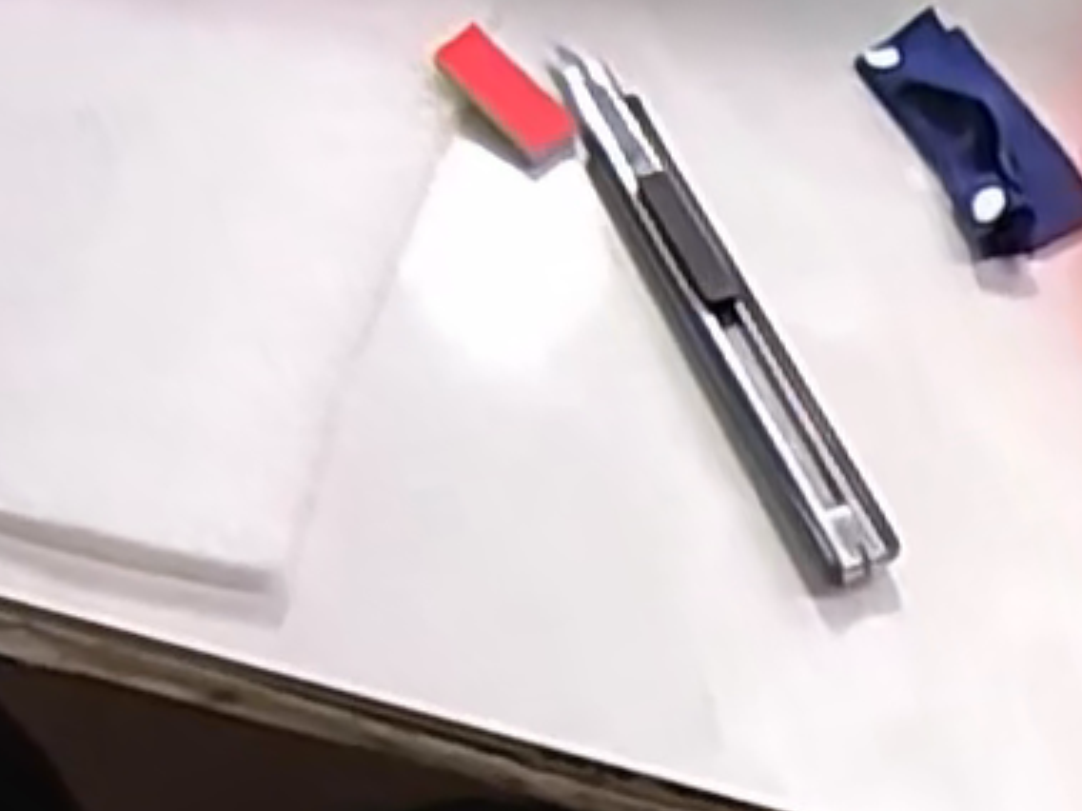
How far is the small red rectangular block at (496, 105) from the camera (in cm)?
41.8
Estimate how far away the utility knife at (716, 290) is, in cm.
38.9
